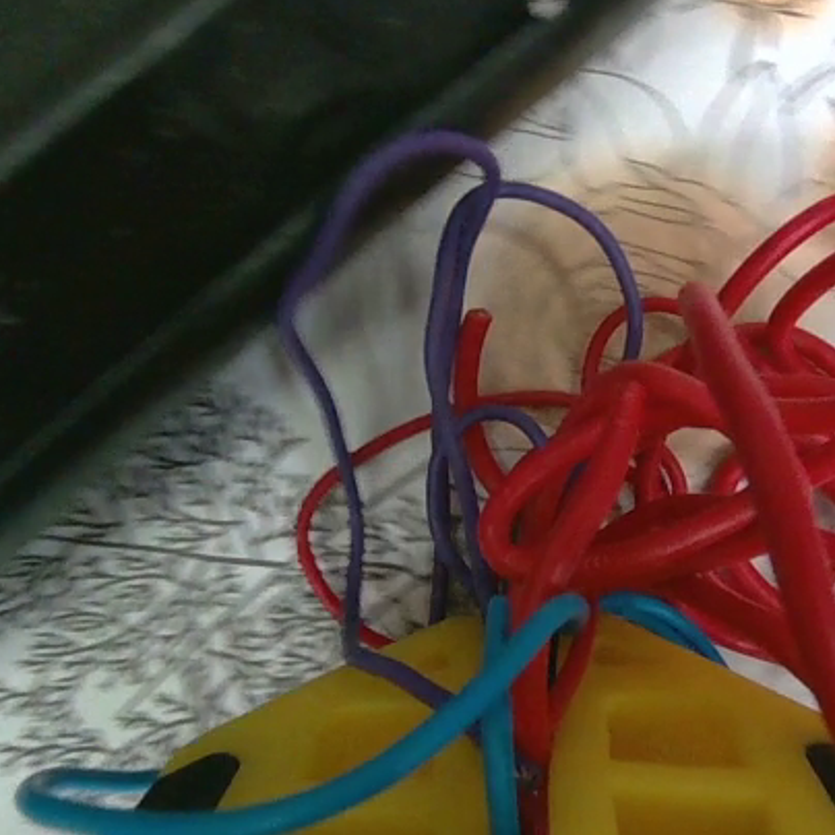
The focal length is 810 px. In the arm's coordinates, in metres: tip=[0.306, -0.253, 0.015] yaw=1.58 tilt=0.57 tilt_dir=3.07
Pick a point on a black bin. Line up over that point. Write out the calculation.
Black bin: at (147, 116)
Where the gripper would land: (516, 649)
Error right in the picture ≈ -0.030 m
Error up in the picture ≈ 0.051 m
Picture right, in the arm's axes = (cos(yaw), sin(yaw)) = (cos(1.58), sin(1.58)) = (-0.009, 1.000)
Picture up, in the arm's axes = (-sin(yaw), cos(yaw)) = (-1.000, -0.009)
Move = error right * picture right + error up * picture up = -0.030 * (-0.009, 1.000) + 0.051 * (-1.000, -0.009) = (-0.051, -0.030) m
New position = tip + move = (0.306, -0.253) + (-0.051, -0.030) = (0.255, -0.283) m
Length of the move = sqrt((-0.051)^2 + (-0.030)^2) = 0.059 m
Lined up before moving (within 0.02 m)? 0.059 >= 0.02, so no
